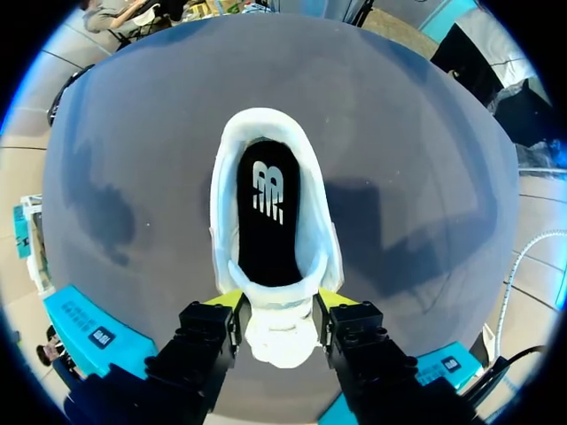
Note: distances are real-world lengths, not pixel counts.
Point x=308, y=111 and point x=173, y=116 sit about 18.7 centimetres from each other.
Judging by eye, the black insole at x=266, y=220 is 17.6 centimetres from the camera.
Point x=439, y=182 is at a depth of 21.3 centimetres.
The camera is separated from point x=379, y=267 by 22.6 centimetres.
